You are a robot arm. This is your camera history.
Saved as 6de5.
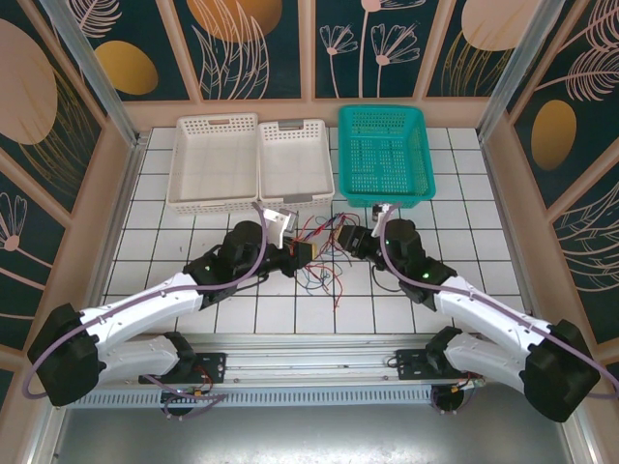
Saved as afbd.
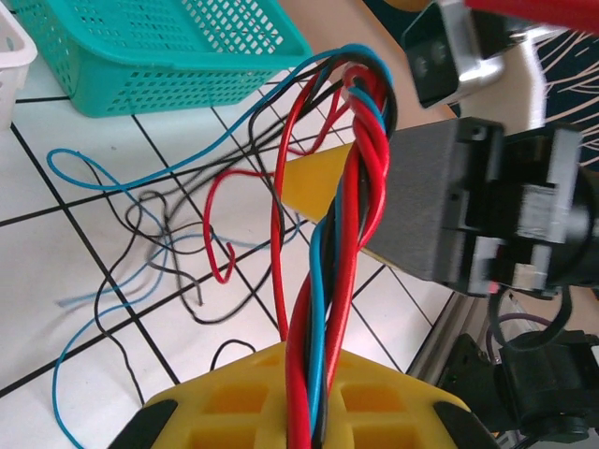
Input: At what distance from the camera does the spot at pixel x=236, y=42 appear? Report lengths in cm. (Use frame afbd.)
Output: 45.0
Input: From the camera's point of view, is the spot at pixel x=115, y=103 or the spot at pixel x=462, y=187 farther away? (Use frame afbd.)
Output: spot at pixel x=115, y=103
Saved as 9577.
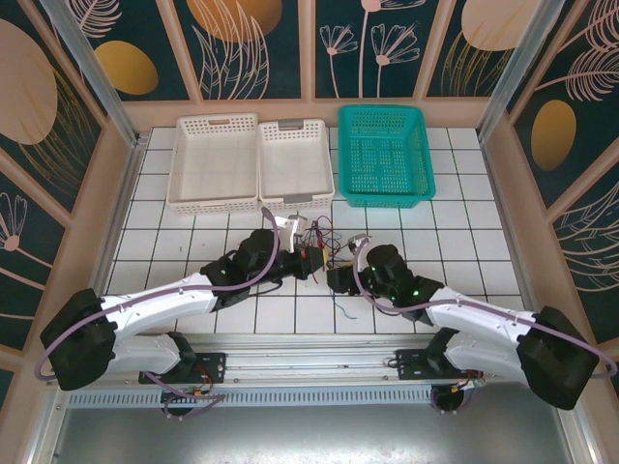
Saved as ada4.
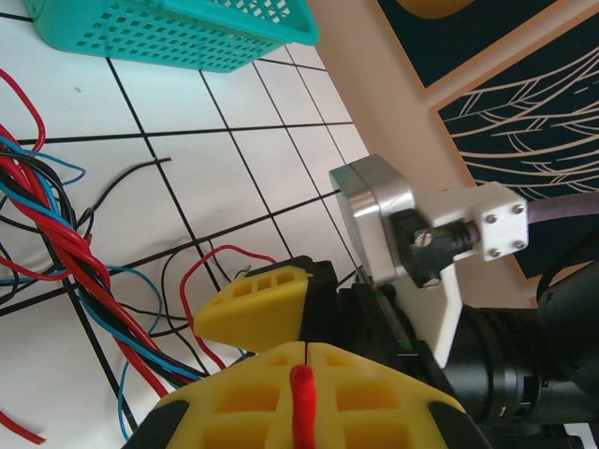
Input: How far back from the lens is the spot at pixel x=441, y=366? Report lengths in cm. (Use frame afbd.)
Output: 43.8
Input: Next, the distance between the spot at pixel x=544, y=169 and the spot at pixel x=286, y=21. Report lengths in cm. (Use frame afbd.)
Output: 36.9
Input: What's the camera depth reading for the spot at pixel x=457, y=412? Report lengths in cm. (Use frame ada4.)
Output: 6.1
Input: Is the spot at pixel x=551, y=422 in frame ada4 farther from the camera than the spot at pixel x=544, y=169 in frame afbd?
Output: Yes
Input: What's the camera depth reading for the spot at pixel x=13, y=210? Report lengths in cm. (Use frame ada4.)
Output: 21.9
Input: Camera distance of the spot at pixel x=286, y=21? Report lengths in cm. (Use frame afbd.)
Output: 41.4
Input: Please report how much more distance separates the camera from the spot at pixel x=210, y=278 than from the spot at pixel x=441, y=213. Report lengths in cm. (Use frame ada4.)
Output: 18.0
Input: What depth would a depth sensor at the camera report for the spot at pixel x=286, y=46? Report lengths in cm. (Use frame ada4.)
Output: 55.1
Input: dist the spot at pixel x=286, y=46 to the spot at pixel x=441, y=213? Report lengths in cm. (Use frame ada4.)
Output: 51.0
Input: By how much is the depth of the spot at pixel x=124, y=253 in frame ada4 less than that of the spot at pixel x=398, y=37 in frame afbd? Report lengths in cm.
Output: 36.4
